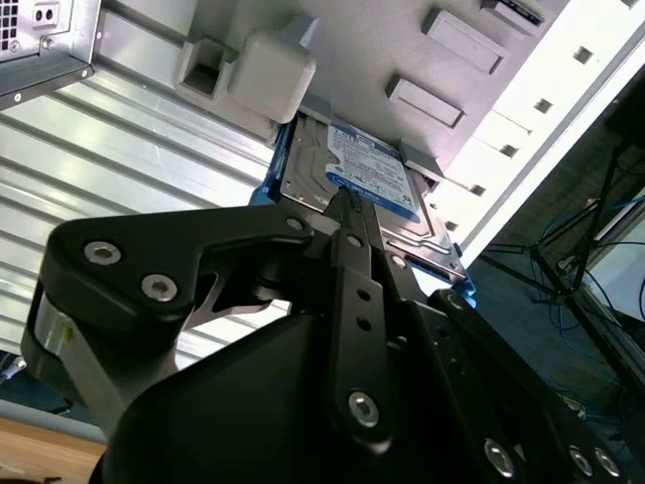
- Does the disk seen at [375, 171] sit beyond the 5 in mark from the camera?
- yes
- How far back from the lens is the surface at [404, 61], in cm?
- approximately 27.9 cm
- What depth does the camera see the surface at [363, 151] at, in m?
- approximately 0.263 m
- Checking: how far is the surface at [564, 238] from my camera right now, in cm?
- approximately 130.7 cm
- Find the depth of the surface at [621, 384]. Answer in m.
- approximately 1.711 m
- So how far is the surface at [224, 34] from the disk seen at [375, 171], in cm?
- approximately 14.6 cm
